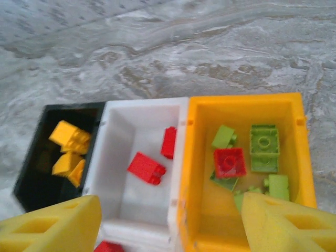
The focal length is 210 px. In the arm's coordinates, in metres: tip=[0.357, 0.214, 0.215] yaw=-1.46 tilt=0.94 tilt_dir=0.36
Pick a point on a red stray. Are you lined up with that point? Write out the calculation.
Red stray: pixel (230, 162)
Where the gripper would land if lowered vertically: (222, 217)
Error right in the image ~ 0.021 m
Error up in the image ~ 0.057 m
Image right, in the arm's axes = (cos(yaw), sin(yaw)) = (cos(-1.46), sin(-1.46)) = (0.111, -0.994)
Image up, in the arm's axes = (-sin(yaw), cos(yaw)) = (0.994, 0.111)
Move = error right * image right + error up * image up = 0.021 * (0.111, -0.994) + 0.057 * (0.994, 0.111) = (0.059, -0.015) m
New position = tip + move = (0.357, 0.214) + (0.059, -0.015) = (0.416, 0.199) m
Distance to move = sqrt(0.059**2 + (-0.015)**2) = 0.061 m
Lined up (within 0.02 m)? 0.061 >= 0.02, so no
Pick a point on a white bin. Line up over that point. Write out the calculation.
White bin: pixel (136, 126)
Where the gripper would land if lowered vertically: (222, 217)
Error right in the image ~ -0.120 m
Error up in the image ~ 0.143 m
Image right, in the arm's axes = (cos(yaw), sin(yaw)) = (cos(-1.46), sin(-1.46)) = (0.111, -0.994)
Image up, in the arm's axes = (-sin(yaw), cos(yaw)) = (0.994, 0.111)
Move = error right * image right + error up * image up = -0.120 * (0.111, -0.994) + 0.143 * (0.994, 0.111) = (0.129, 0.135) m
New position = tip + move = (0.357, 0.214) + (0.129, 0.135) = (0.486, 0.349) m
Distance to move = sqrt(0.129**2 + 0.135**2) = 0.187 m
Lined up before moving (within 0.02 m)? 0.187 >= 0.02, so no
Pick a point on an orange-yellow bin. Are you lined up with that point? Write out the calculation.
Orange-yellow bin: pixel (241, 113)
Where the gripper would land if lowered vertically: (222, 217)
Error right in the image ~ 0.045 m
Error up in the image ~ 0.114 m
Image right, in the arm's axes = (cos(yaw), sin(yaw)) = (cos(-1.46), sin(-1.46)) = (0.111, -0.994)
Image up, in the arm's axes = (-sin(yaw), cos(yaw)) = (0.994, 0.111)
Move = error right * image right + error up * image up = 0.045 * (0.111, -0.994) + 0.114 * (0.994, 0.111) = (0.118, -0.032) m
New position = tip + move = (0.357, 0.214) + (0.118, -0.032) = (0.475, 0.182) m
Distance to move = sqrt(0.118**2 + (-0.032)**2) = 0.122 m
Lined up (within 0.02 m)? 0.122 >= 0.02, so no
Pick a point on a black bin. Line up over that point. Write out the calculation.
Black bin: pixel (31, 173)
Where the gripper would land if lowered vertically: (222, 217)
Error right in the image ~ -0.260 m
Error up in the image ~ 0.065 m
Image right, in the arm's axes = (cos(yaw), sin(yaw)) = (cos(-1.46), sin(-1.46)) = (0.111, -0.994)
Image up, in the arm's axes = (-sin(yaw), cos(yaw)) = (0.994, 0.111)
Move = error right * image right + error up * image up = -0.260 * (0.111, -0.994) + 0.065 * (0.994, 0.111) = (0.036, 0.266) m
New position = tip + move = (0.357, 0.214) + (0.036, 0.266) = (0.393, 0.480) m
Distance to move = sqrt(0.036**2 + 0.266**2) = 0.268 m
Lined up before moving (within 0.02 m)? 0.268 >= 0.02, so no
